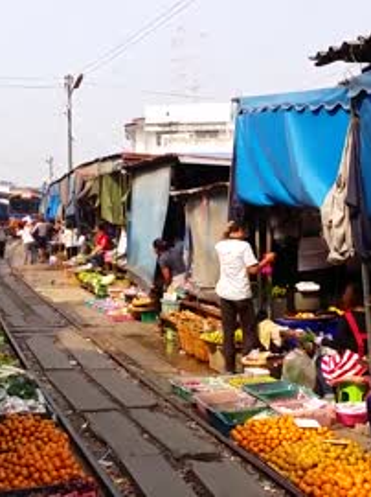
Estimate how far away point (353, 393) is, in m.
8.508
